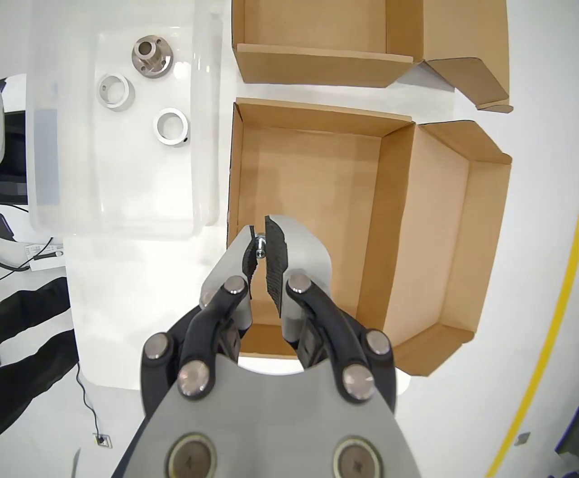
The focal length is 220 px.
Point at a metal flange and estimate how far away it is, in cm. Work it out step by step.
Location: (153, 54)
Edge pixels: (152, 35), (152, 78)
Span in pixels = 78 - 35 = 43 px
Real span ≈ 5.3 cm
Depth = focal length * real span / span in pixels = 220 * 5.3 / 43 = 27.1 cm
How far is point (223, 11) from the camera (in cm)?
28.4
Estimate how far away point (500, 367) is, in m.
1.210
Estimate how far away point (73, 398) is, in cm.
118.7
